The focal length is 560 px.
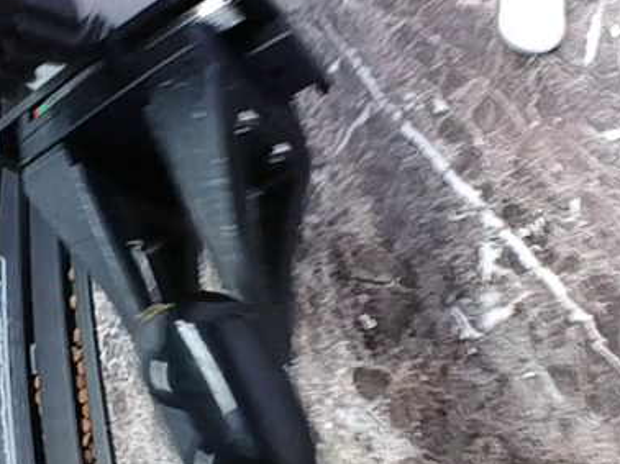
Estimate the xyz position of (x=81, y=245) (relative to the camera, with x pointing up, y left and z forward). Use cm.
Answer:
(-0.3, 6.1, 14.1)

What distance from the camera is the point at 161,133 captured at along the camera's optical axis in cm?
13.5

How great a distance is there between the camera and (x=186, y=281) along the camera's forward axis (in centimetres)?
17.0

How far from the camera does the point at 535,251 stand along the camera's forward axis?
0.852 ft

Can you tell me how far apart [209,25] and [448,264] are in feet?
0.557

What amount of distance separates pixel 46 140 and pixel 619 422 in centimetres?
24.9

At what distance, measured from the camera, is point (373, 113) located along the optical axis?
0.315 m

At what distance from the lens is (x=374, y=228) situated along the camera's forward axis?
281 mm

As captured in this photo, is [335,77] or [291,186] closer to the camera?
[291,186]

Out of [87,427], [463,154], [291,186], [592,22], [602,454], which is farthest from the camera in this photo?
[592,22]

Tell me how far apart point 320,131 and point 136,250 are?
18.9 centimetres

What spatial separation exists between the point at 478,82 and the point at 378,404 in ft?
0.625

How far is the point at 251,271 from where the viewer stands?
0.132m

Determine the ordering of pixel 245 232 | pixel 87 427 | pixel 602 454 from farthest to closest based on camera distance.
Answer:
pixel 87 427, pixel 602 454, pixel 245 232

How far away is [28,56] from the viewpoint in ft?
0.347

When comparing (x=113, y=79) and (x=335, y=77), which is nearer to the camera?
(x=113, y=79)

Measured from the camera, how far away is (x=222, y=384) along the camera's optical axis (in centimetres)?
10.4

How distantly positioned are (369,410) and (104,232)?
0.151 m

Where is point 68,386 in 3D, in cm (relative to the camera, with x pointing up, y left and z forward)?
(-8.1, 12.6, 26.9)

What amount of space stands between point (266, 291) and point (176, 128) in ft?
0.149

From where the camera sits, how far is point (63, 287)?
300mm

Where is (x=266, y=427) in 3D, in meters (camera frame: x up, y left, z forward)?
(-0.036, 0.008, 0.099)

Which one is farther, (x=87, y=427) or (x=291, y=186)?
(x=87, y=427)
